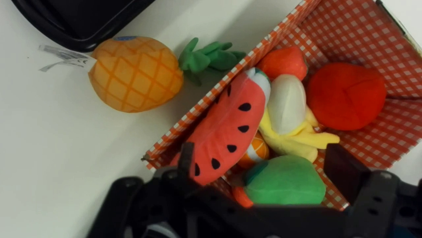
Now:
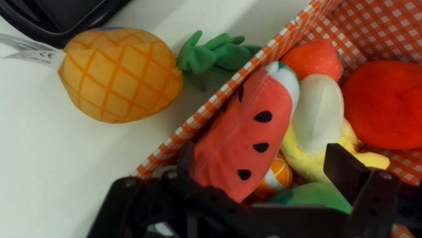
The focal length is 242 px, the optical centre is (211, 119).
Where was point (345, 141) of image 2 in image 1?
[306, 124]
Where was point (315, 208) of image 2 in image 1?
on the gripper
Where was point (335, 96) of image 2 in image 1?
[298, 91]
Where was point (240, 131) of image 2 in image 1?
[229, 117]
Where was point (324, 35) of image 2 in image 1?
[295, 41]
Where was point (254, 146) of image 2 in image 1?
[239, 127]
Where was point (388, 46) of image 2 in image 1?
[342, 51]
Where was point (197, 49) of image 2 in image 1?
[195, 54]
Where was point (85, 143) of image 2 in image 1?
[102, 129]
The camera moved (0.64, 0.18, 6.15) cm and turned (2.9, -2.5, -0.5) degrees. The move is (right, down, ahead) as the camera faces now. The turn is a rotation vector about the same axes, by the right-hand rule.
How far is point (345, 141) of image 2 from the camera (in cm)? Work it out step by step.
Match in image 1: (306, 124)
Lens distortion: small
Corrected for the turn = (306, 124) rotated by (-2.9, 2.5, 0.5) degrees = (319, 137)
Parallax in x = 319 - 345 = -26 px
Pixels from centre = 319 - 211 = 108 px
Depth = (focal length * move right - pixels from centre * move ahead) / parallax = (242 * 0.64 - 108 * 6.15) / (-26) = (154.88 - 664.2) / (-26) = -509.32 / (-26) = 19.6 cm
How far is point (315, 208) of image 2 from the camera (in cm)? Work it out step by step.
Match in image 1: it moves with the camera, so can't triangulate
Depth by eye ≈ 9.6 cm
